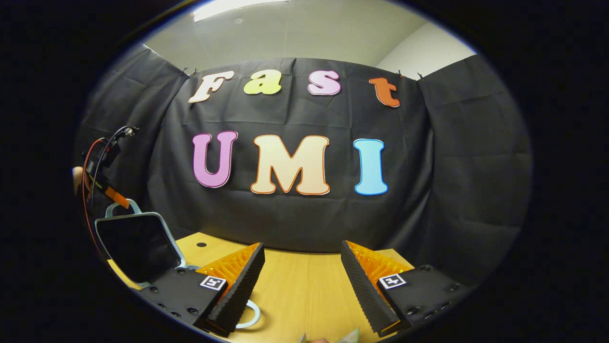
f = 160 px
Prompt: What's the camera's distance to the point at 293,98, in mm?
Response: approximately 766 millimeters

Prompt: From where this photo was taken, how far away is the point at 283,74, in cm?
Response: approximately 79 centimeters

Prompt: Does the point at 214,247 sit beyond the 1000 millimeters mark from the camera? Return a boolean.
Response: false

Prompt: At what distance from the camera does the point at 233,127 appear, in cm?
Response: approximately 73 centimeters

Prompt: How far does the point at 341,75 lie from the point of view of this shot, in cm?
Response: approximately 79 centimeters

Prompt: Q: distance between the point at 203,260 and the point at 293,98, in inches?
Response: approximately 40 inches

